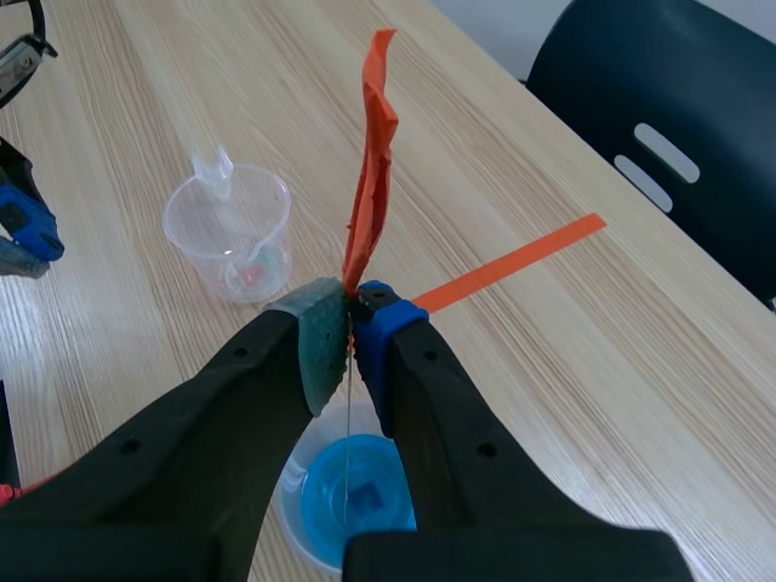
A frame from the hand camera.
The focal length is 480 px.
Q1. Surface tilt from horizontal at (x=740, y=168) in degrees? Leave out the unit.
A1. 73

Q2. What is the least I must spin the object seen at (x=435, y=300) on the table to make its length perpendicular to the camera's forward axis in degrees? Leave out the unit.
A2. 29

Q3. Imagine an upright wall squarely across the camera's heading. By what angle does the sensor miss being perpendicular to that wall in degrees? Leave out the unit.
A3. 31

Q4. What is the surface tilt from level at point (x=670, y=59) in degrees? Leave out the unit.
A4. 49

